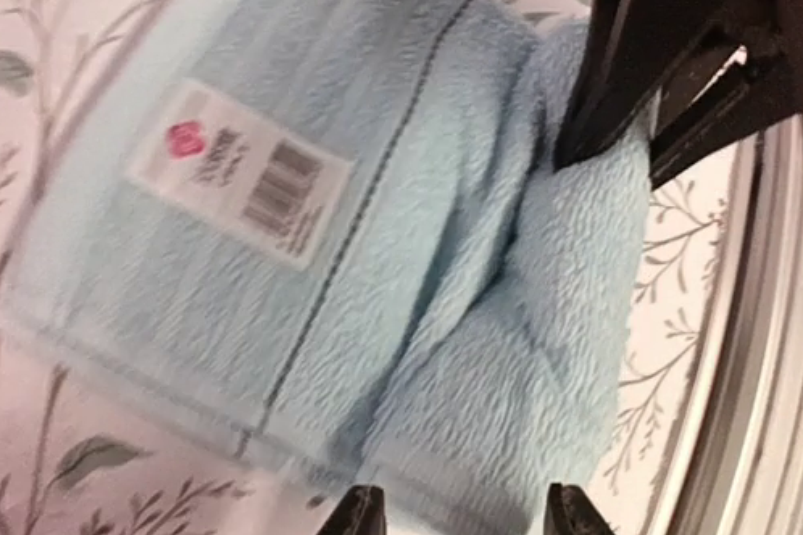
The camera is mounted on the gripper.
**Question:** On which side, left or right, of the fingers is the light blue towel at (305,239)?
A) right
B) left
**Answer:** B

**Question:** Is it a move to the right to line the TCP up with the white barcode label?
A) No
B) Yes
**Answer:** A

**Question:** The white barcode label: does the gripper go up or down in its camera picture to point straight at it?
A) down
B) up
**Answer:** B

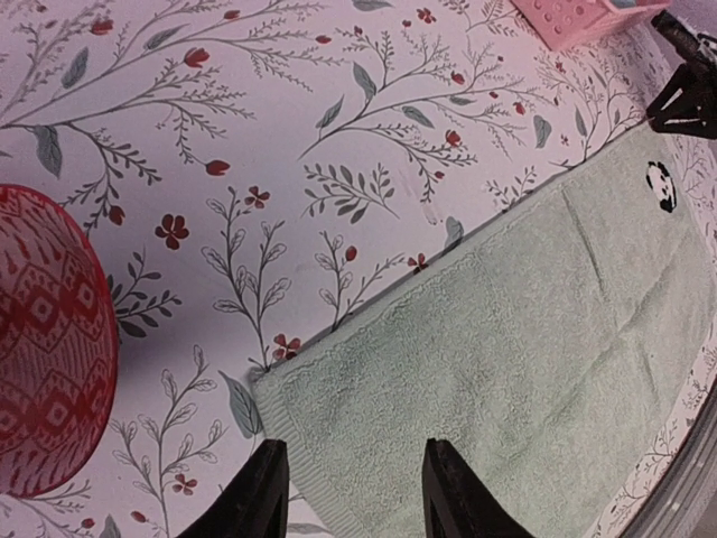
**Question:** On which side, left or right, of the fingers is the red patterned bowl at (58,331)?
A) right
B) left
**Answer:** B

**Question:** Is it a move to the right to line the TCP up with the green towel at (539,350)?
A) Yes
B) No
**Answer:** A

